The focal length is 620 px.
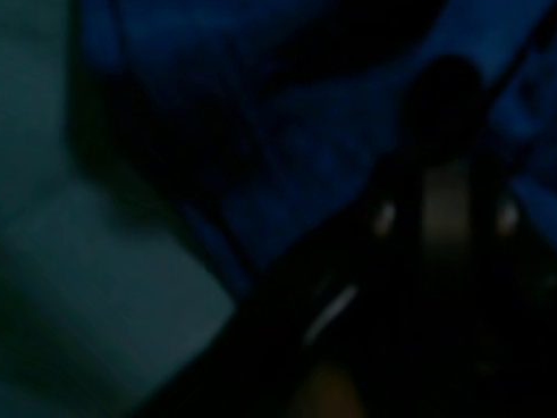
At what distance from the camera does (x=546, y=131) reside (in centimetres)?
14.6

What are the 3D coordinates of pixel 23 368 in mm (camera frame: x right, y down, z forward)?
(-61, 40, 170)

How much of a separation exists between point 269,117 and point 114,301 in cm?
6.0

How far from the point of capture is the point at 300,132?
0.16m

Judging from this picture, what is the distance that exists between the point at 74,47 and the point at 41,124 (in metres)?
0.02

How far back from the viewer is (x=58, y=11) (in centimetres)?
17.1

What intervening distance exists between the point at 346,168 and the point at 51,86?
7.4 cm

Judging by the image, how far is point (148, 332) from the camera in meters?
0.17

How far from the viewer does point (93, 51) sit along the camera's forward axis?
16.6cm

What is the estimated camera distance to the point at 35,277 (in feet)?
0.56

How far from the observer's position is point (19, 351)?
17.0cm

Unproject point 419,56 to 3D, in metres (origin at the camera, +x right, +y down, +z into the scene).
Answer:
(0.036, -0.039, 0.157)

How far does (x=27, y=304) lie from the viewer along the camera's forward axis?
170mm

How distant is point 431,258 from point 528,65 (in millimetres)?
77

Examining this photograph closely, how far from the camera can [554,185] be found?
0.480 ft

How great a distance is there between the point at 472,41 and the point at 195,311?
3.78 inches

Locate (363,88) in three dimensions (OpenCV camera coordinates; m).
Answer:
(0.023, -0.031, 0.162)
